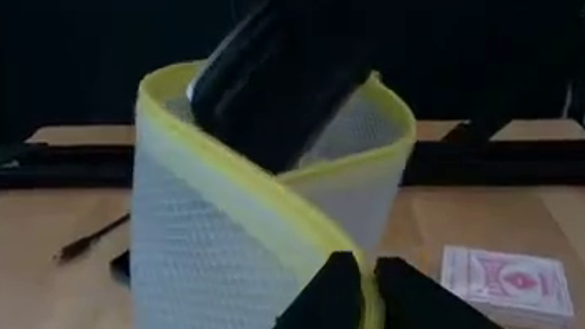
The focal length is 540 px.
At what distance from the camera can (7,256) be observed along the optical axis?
49.6 centimetres

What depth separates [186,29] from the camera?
3.973 feet

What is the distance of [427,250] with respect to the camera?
48.0 centimetres

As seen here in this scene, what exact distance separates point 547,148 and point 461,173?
0.118 meters

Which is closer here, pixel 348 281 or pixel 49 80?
pixel 348 281

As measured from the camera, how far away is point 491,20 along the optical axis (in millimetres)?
1001

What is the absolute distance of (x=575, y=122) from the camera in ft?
2.308

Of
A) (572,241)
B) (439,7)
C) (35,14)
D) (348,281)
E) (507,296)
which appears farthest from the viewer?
(35,14)

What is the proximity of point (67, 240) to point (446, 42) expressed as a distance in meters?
0.784

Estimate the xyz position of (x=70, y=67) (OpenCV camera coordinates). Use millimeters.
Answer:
(-528, -231, 1296)

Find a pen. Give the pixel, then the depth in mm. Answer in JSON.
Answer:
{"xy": [93, 238], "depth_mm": 516}

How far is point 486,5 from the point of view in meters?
0.991

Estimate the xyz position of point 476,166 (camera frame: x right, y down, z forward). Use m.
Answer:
(0.199, 0.003, 0.578)

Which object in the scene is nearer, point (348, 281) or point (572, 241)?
point (348, 281)

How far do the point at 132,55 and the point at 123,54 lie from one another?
0.021 metres

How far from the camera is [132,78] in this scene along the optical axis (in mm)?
1282

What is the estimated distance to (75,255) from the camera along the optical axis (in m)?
0.494

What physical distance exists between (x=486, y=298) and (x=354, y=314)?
1.152 ft
